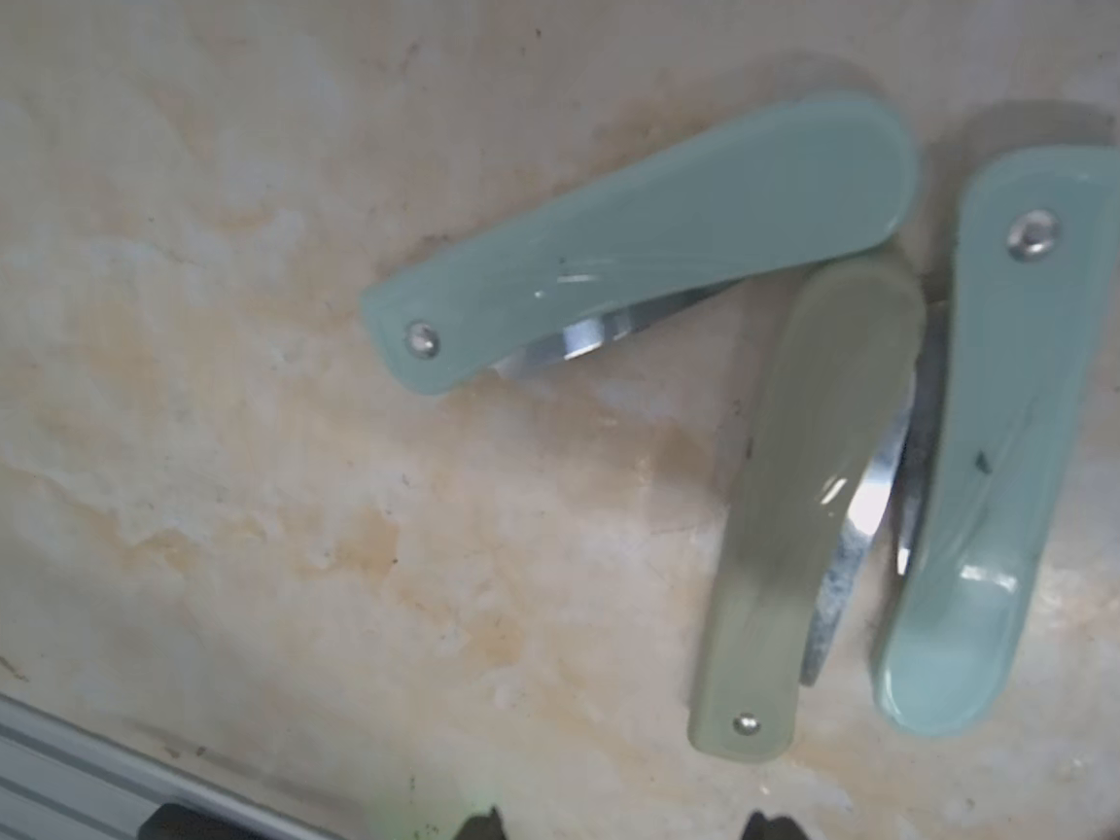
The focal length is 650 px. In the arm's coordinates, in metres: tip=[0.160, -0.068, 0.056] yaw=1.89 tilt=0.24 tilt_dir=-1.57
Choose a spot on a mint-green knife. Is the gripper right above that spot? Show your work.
Mint-green knife: pixel (792, 187)
Spot straight below the gripper: (664, 613)
Offset right in the picture ≈ 0.018 m
Offset up in the picture ≈ 0.081 m
Picture right, in the arm's axes = (cos(yaw), sin(yaw)) = (cos(1.89), sin(1.89)) = (-0.314, 0.949)
Picture up, in the arm's axes = (-sin(yaw), cos(yaw)) = (-0.949, -0.314)
Move = offset right × picture right + offset up × picture up = 0.018 × (-0.314, 0.949) + 0.081 × (-0.949, -0.314) = (-0.083, -0.008) m
Target = tip + move = (0.160, -0.068) + (-0.083, -0.008) = (0.077, -0.076) m
Length of the move = √((-0.083)² + (-0.008)²) = 0.083 m
Lined up (within 0.02 m)? 0.083 ≥ 0.02, so no
